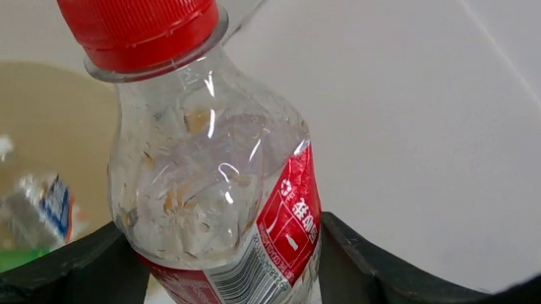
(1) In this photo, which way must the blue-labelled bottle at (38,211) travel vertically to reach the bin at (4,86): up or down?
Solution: up
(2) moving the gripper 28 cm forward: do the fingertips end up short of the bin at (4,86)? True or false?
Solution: False
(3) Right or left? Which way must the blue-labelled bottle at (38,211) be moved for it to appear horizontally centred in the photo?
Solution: right
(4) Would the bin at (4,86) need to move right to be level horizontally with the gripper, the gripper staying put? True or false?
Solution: True
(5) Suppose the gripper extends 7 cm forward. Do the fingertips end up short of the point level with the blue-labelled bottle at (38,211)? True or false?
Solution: True
